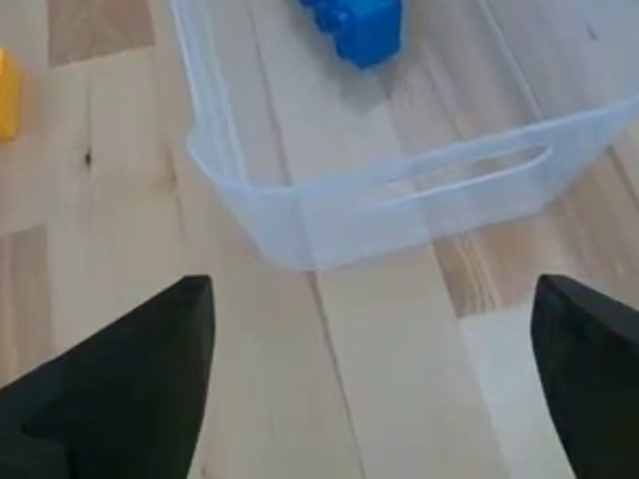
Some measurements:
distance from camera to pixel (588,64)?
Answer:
27.6 cm
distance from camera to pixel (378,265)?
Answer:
24.8 cm
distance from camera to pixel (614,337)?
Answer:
8.3 cm
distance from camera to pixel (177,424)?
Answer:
8.7 cm
